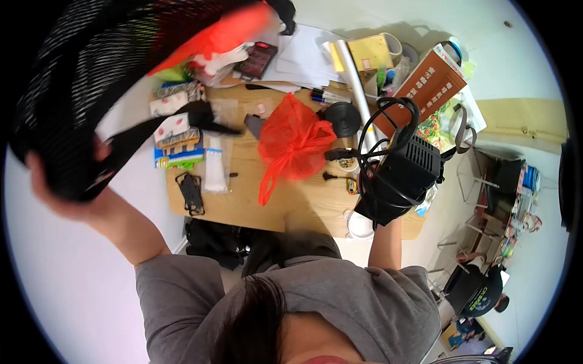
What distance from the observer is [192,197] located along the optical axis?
0.656 meters

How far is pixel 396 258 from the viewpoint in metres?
0.363

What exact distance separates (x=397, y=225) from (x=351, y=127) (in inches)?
13.17

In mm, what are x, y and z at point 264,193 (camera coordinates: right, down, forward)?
(-68, 18, 531)

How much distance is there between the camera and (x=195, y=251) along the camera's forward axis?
823 millimetres

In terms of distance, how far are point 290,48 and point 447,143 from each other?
0.597m

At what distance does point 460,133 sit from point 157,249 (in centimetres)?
73.9

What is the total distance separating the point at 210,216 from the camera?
0.680m

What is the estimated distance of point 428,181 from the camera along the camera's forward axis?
18.5 centimetres

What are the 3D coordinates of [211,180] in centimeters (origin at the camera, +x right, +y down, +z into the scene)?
(-27.7, -2.4, 63.5)

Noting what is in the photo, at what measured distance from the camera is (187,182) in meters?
0.646

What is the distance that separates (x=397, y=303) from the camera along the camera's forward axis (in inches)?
7.46

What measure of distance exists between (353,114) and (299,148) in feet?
0.682

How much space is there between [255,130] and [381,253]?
0.529m

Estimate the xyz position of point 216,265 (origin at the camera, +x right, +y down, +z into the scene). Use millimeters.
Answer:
(-166, 181, 379)

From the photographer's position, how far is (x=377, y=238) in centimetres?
38.7

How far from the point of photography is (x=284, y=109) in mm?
543

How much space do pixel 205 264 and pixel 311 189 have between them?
418 millimetres
